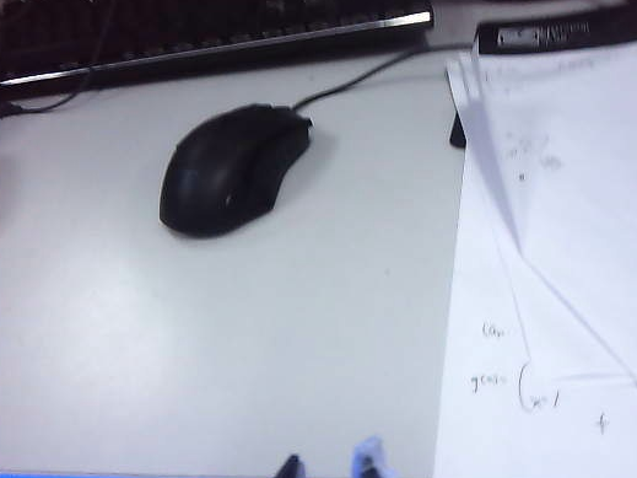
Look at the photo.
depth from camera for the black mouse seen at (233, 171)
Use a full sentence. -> The camera's distance to the black mouse seen at (233, 171) comes out to 311 millimetres.
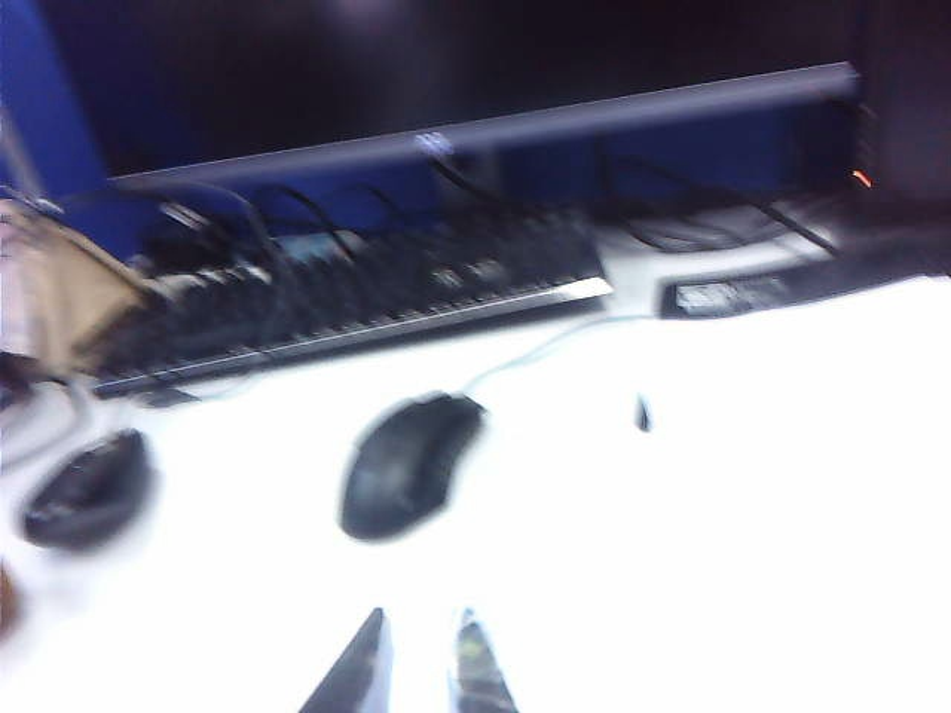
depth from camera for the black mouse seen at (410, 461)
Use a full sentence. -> The camera's distance to the black mouse seen at (410, 461) comes out to 371 millimetres.
